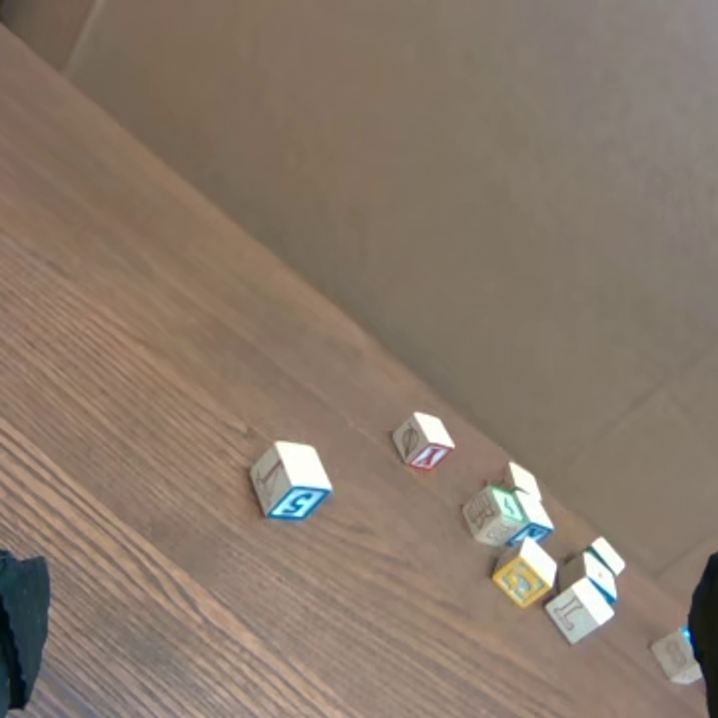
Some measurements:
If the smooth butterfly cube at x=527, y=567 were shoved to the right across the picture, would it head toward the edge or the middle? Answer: the edge
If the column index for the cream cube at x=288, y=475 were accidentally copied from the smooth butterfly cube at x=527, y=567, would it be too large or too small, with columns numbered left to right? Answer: too large
